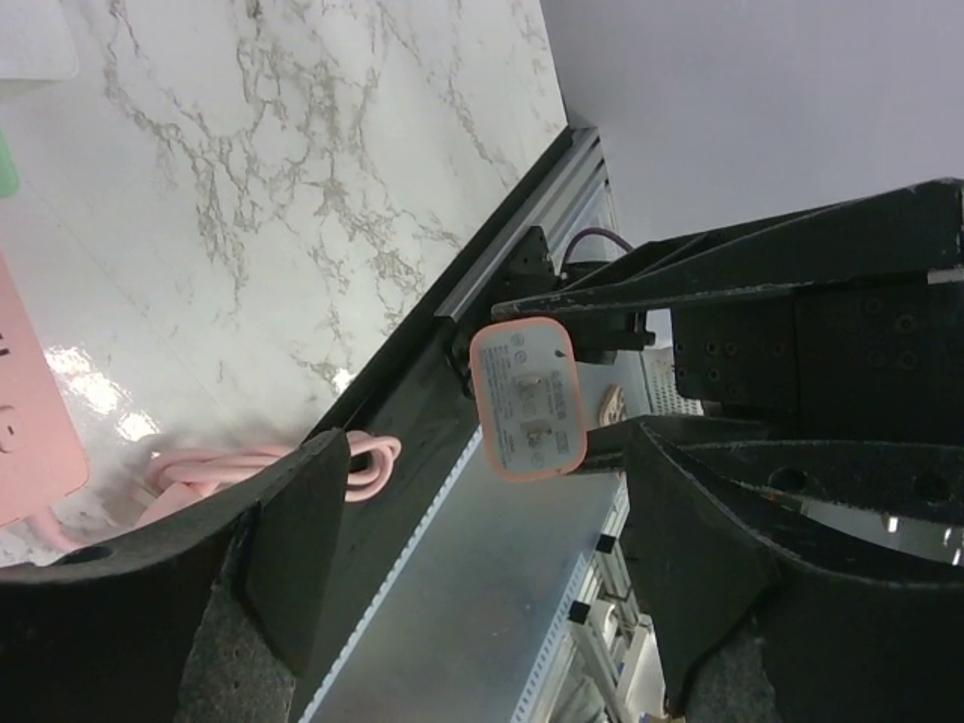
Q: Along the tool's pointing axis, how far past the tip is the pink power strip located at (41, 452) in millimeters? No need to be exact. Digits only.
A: 46
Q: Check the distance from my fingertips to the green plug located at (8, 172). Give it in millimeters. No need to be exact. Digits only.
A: 179
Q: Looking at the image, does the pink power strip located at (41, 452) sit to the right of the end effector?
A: no
